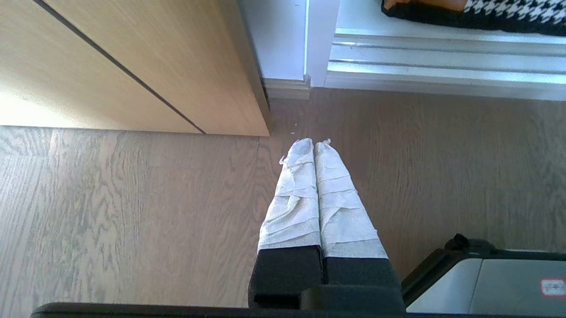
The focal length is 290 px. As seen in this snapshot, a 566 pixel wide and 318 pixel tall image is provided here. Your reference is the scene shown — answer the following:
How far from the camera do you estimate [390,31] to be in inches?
26.40

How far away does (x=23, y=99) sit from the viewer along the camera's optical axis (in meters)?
0.518

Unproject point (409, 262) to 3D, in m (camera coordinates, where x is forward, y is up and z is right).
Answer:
(0.657, -0.229, 0.288)

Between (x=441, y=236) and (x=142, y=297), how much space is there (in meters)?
0.709

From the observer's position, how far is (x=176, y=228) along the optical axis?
2.248 ft

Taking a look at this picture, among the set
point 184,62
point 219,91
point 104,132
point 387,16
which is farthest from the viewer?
point 104,132

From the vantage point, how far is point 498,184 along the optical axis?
678mm

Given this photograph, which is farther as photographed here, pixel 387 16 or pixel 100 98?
pixel 387 16

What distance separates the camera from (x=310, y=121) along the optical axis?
71.9cm

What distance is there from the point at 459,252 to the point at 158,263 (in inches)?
24.20

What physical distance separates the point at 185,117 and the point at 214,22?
0.337m

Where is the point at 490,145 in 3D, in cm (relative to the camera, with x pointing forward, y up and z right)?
(69.3, 4.2, 50.1)

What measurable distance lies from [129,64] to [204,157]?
0.361 meters

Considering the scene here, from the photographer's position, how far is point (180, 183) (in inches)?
27.64

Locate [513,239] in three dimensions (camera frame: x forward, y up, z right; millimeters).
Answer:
(657, -176, 528)

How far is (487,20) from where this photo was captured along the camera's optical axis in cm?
58.3

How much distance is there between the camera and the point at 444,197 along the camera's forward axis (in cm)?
67.8

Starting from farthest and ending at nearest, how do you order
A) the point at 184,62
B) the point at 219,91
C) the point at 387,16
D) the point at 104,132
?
the point at 104,132, the point at 387,16, the point at 219,91, the point at 184,62

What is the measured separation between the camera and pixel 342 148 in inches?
27.81

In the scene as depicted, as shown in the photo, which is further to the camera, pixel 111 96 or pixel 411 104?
pixel 411 104

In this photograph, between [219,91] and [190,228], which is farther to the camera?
[190,228]

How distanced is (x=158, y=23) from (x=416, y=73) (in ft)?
1.872

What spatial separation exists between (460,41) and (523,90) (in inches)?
7.63
